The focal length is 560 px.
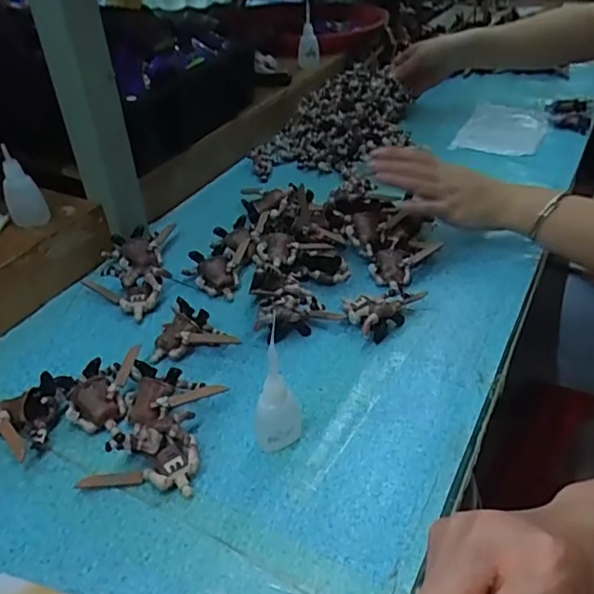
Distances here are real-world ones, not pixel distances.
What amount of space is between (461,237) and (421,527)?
33.3cm

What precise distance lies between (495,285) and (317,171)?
297 mm

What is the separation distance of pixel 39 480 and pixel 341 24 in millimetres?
988

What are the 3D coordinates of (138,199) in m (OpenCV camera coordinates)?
(-0.169, -0.105, 0.600)

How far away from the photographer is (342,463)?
406mm

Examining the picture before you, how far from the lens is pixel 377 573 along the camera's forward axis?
346 millimetres

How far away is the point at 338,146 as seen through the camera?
749 millimetres

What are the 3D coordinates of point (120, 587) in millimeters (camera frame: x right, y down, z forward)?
(-108, 176, 342)

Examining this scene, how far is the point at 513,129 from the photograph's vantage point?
34.65 inches

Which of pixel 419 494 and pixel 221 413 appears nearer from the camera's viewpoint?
pixel 419 494

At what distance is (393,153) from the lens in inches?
22.32

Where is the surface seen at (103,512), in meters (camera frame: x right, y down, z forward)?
(-0.130, 0.145, 0.378)

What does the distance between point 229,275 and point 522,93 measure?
72.3cm

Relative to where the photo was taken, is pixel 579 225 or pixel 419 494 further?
pixel 579 225

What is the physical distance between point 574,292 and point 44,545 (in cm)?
69.5

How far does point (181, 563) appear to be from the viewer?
35.1 cm

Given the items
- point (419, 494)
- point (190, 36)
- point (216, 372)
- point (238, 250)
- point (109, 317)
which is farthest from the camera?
point (190, 36)

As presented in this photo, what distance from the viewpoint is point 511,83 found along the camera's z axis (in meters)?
1.012

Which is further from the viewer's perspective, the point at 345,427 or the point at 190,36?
the point at 190,36

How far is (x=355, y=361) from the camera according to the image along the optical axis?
18.98 inches

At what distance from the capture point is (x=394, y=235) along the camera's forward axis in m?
0.594

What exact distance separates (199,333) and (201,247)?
147 mm

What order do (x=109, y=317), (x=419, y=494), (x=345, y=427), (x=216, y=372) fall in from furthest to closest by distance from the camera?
(x=109, y=317) > (x=216, y=372) > (x=345, y=427) > (x=419, y=494)
